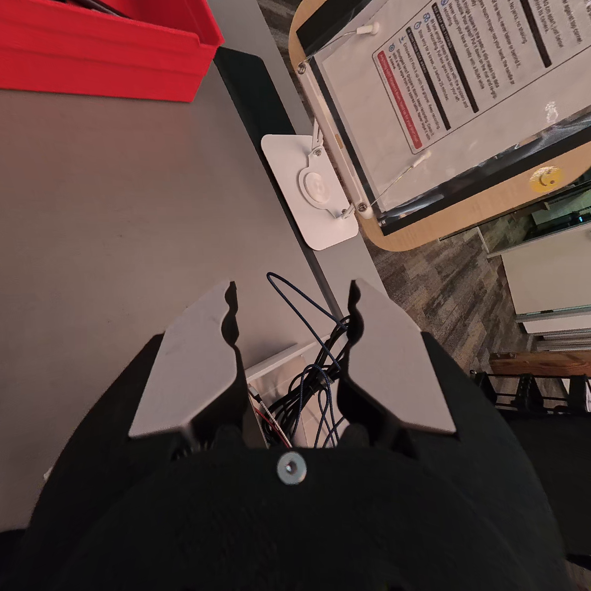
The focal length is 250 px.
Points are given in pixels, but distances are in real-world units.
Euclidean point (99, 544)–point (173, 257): 30.8 cm
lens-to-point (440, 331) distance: 208.4 cm
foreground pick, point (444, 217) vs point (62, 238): point (62, 238)
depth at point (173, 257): 31.1 cm
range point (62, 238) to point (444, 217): 42.5 cm
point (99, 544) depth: 4.1 cm
